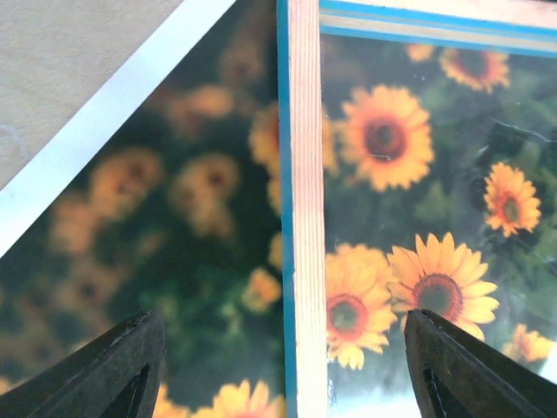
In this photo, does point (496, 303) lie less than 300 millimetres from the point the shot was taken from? yes
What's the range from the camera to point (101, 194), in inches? ~5.8 inches
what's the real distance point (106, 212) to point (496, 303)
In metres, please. ~0.214 metres
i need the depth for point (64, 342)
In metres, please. ~0.144 metres
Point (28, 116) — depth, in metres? ~0.142 metres
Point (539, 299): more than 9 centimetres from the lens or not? yes
